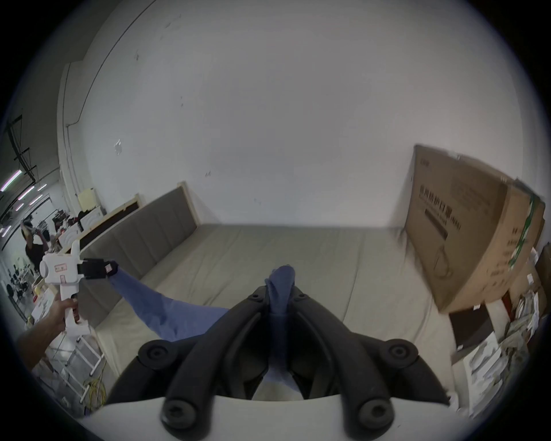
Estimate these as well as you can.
Prompt: In the actual world, the spot at (180, 171) is how far from the spot at (368, 144)? Report lengths in mm. Number only.
Response: 1262

Prompt: Determine whether the spot at (403, 184) is positioned farther from the camera than the spot at (180, 171). Answer yes or no.
Response: No.

Prompt: Compute the norm of the vector from the spot at (249, 170) to the spot at (403, 184). Report lengths in mm. Number only.
Response: 883

Prompt: What's the camera depth reading for the spot at (188, 169)? Report lengths in mm. Number only.
Response: 1050

Prompt: Between the spot at (188, 169) and the spot at (265, 81), what's the distance? Report lengths in mm. Number only.
Response: 793

Prompt: Nearer to camera: the spot at (343, 318), or the spot at (368, 144)?
Response: spot at (343, 318)

Prompt: Which is further into the scene, the spot at (265, 81) or the spot at (249, 170)?
Response: spot at (249, 170)

